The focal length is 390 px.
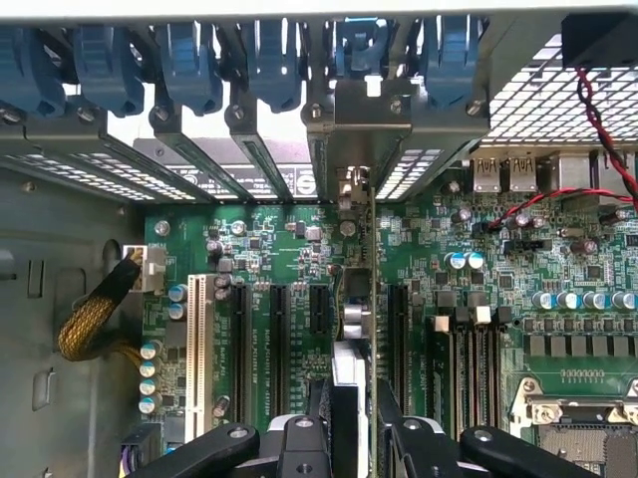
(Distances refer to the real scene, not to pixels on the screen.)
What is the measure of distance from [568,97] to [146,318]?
8.38 inches

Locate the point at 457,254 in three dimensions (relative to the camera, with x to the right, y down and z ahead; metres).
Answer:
(0.071, 0.006, 0.202)

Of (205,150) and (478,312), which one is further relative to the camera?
(478,312)

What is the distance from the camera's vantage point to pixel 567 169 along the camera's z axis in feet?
0.59

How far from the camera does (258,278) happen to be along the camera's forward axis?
0.21 metres

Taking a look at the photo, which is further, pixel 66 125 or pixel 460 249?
pixel 460 249

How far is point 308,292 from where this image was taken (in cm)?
20.9

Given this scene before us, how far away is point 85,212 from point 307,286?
111mm

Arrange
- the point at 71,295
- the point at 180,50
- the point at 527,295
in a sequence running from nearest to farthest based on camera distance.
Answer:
1. the point at 180,50
2. the point at 71,295
3. the point at 527,295

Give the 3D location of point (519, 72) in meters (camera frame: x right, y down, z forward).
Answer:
(0.058, -0.049, 0.111)

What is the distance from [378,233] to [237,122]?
0.401 feet

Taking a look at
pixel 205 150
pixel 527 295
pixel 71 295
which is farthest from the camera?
pixel 527 295

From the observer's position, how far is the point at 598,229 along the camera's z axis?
206mm

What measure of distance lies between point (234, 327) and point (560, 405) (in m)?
0.17

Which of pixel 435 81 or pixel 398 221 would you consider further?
pixel 398 221

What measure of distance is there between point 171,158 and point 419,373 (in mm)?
158

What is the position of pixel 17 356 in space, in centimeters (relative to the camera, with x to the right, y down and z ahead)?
(-10.7, 4.0, 13.8)

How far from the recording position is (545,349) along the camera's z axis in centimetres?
20.0

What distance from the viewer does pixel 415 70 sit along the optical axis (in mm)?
96

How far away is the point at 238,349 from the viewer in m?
0.21

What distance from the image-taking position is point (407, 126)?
10.2 cm

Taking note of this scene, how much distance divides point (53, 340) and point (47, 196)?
5.7cm

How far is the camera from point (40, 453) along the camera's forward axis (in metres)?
0.15
